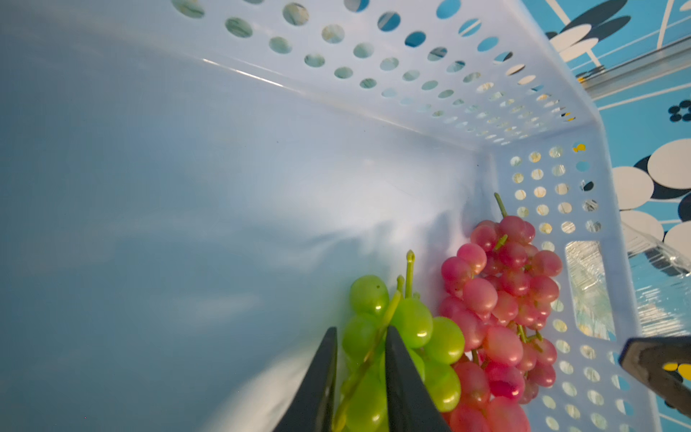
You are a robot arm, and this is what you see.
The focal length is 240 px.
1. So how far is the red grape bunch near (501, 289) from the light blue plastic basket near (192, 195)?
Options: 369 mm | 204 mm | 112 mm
204 mm
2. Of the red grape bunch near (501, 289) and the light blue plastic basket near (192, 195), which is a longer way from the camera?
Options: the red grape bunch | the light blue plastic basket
the red grape bunch
